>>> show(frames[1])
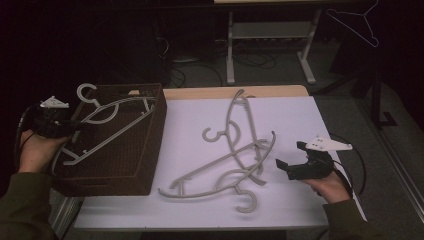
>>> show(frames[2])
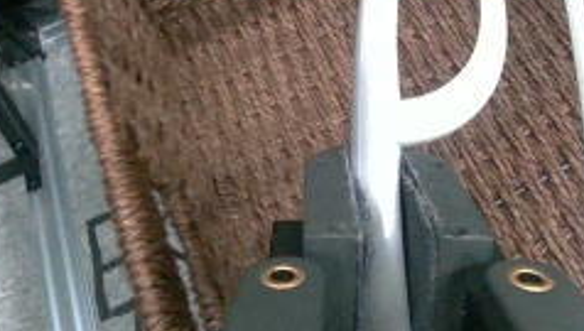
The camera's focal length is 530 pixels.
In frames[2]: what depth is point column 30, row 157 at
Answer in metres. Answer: 1.139 m.
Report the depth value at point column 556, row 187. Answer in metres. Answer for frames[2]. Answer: 0.236 m.
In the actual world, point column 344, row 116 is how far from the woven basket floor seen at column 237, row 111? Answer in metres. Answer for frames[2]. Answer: 0.059 m.
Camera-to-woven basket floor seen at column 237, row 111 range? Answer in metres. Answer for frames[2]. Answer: 0.287 m.
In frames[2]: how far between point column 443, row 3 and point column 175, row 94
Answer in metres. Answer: 0.152 m.
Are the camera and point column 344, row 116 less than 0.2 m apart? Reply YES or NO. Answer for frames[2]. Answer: NO.
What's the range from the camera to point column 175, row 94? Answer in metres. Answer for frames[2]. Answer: 0.279 m.
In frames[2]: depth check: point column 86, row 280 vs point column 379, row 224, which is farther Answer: Point column 86, row 280.
